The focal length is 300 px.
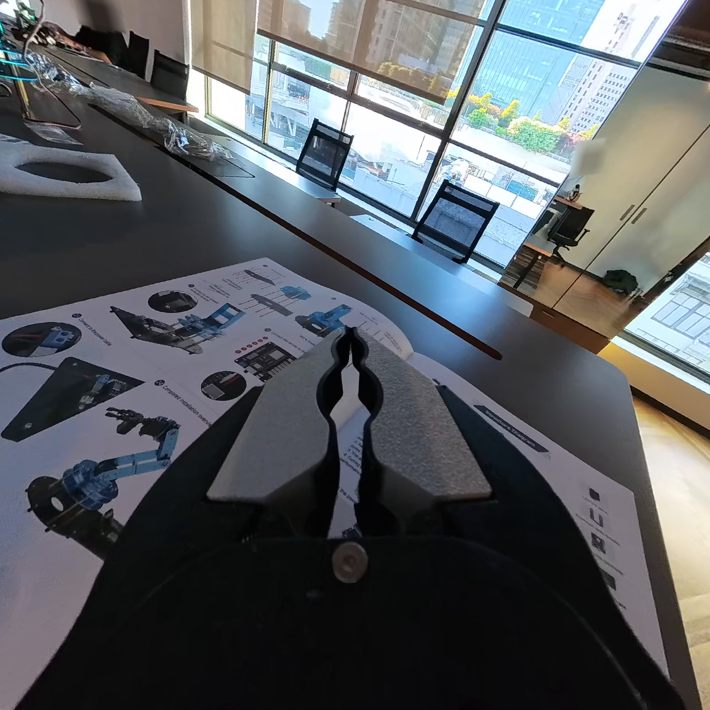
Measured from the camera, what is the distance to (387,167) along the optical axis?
11.088ft

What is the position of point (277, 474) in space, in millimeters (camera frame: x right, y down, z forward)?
(-18, 28, 69)

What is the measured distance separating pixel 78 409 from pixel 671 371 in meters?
3.646

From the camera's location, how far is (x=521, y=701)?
0.122 feet

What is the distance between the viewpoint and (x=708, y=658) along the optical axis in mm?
1199

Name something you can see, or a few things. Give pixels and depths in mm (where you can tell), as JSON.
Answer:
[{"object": "white foam block", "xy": [65, 173]}, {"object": "open instruction booklet", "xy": [134, 368], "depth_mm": 184}]

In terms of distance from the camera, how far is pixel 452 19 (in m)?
2.563

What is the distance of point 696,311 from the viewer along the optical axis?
2470 millimetres

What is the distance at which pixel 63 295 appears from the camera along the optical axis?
0.717 feet

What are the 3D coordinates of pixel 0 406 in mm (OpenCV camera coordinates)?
(-176, 26, 148)

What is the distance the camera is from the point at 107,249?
27.4 cm

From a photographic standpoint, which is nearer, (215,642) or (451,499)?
(215,642)

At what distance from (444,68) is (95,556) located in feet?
12.705

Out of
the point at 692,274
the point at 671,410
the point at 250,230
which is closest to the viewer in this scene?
the point at 250,230

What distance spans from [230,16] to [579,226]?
180.43 inches

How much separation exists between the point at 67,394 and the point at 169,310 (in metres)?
0.094

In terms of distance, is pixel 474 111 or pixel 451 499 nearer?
pixel 451 499

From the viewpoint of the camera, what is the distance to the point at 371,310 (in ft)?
0.994
